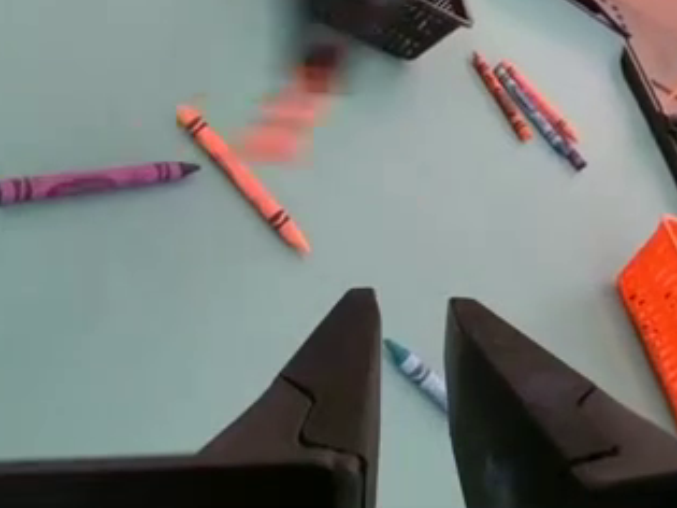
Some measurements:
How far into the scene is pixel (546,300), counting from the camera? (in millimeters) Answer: roughly 409 mm
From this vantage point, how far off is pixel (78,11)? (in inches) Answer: roughly 13.2 in
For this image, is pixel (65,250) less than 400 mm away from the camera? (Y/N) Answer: Y
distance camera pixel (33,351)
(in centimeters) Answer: roughly 22.6 cm
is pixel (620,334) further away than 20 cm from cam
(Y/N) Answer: Y
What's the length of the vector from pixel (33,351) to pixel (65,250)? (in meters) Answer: roughly 0.045 m
